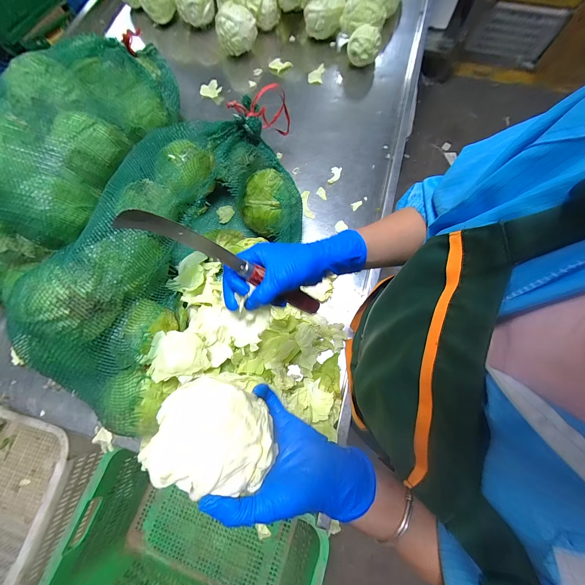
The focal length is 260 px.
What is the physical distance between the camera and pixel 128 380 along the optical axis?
1.354 ft

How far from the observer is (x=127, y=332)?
1.370 feet

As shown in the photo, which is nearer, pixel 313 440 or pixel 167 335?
pixel 313 440

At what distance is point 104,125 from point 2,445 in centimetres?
121.4

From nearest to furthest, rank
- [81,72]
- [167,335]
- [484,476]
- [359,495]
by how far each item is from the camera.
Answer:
1. [484,476]
2. [359,495]
3. [167,335]
4. [81,72]

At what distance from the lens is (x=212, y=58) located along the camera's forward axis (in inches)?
38.18

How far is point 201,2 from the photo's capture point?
841 millimetres

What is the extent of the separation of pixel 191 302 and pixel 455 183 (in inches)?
18.76

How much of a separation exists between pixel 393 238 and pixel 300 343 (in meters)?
0.29

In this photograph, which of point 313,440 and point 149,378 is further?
point 149,378

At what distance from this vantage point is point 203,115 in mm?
783

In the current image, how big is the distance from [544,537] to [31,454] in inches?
55.92

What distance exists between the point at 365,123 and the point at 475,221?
658 millimetres

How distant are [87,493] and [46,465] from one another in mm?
482

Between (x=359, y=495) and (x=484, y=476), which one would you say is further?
(x=359, y=495)

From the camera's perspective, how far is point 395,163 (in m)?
0.67

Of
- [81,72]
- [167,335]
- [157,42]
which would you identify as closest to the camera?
[167,335]

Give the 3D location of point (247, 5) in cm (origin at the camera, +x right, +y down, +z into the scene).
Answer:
(-14.2, -90.7, 82.3)

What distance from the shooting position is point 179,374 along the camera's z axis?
427mm

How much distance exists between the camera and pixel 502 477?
16.5cm

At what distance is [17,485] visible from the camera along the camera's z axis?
0.90m

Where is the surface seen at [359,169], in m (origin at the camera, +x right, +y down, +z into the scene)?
(0.179, -0.327, 0.692)

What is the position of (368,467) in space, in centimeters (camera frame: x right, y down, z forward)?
(7.4, 17.1, 25.1)
